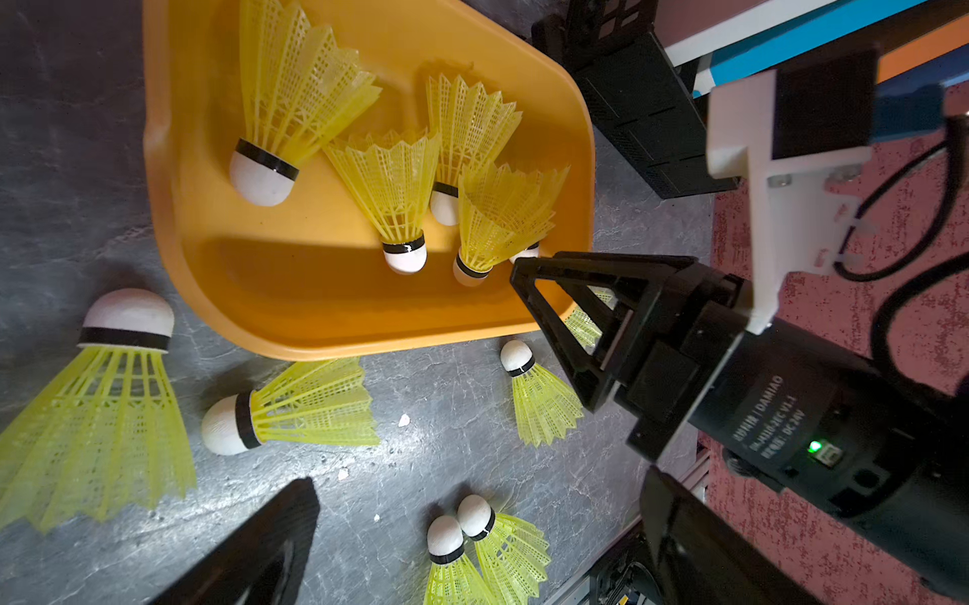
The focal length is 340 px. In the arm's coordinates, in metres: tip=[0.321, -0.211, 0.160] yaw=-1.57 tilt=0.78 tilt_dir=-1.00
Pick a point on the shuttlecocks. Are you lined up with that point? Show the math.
Shuttlecocks: at (293, 404)
Where the gripper would land if lowered vertically: (360, 400)
Gap right in the image ≈ -0.025 m
Gap up in the image ≈ -0.002 m
Image right, in the arm's axes = (cos(yaw), sin(yaw)) = (cos(-1.57), sin(-1.57)) = (0.001, -1.000)
Image up, in the arm's axes = (-sin(yaw), cos(yaw)) = (1.000, 0.001)
Move = gap right × image right + gap up × image up = -0.025 × (0.001, -1.000) + (-0.002) × (1.000, 0.001) = (-0.002, 0.025) m
Target = tip + move = (0.321, -0.211) + (-0.002, 0.025) = (0.319, -0.186) m
Distance to move = √((-0.002)² + 0.025²) = 0.025 m
Lined up (within 0.02 m)? 0.025 ≥ 0.02, so no
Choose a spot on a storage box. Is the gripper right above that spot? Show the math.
Storage box: at (173, 220)
Where the gripper would land if lowered vertically: (360, 400)
Gap right in the image ≈ -0.063 m
Gap up in the image ≈ 0.074 m
Image right, in the arm's axes = (cos(yaw), sin(yaw)) = (cos(-1.57), sin(-1.57)) = (0.001, -1.000)
Image up, in the arm's axes = (-sin(yaw), cos(yaw)) = (1.000, 0.001)
Move = gap right × image right + gap up × image up = -0.063 × (0.001, -1.000) + 0.074 × (1.000, 0.001) = (0.074, 0.063) m
Target = tip + move = (0.321, -0.211) + (0.074, 0.063) = (0.395, -0.148) m
Distance to move = √(0.074² + 0.063²) = 0.097 m
Lined up (within 0.02 m)? 0.097 ≥ 0.02, so no
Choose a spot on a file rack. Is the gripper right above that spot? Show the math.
File rack: at (645, 120)
Where the gripper would land if lowered vertically: (360, 400)
Gap right in the image ≈ 0.290 m
Gap up in the image ≈ 0.198 m
Image right, in the arm's axes = (cos(yaw), sin(yaw)) = (cos(-1.57), sin(-1.57)) = (0.001, -1.000)
Image up, in the arm's axes = (-sin(yaw), cos(yaw)) = (1.000, 0.001)
Move = gap right × image right + gap up × image up = 0.290 × (0.001, -1.000) + 0.198 × (1.000, 0.001) = (0.198, -0.290) m
Target = tip + move = (0.321, -0.211) + (0.198, -0.290) = (0.519, -0.501) m
Distance to move = √(0.198² + (-0.290)²) = 0.351 m
Lined up (within 0.02 m)? 0.351 ≥ 0.02, so no
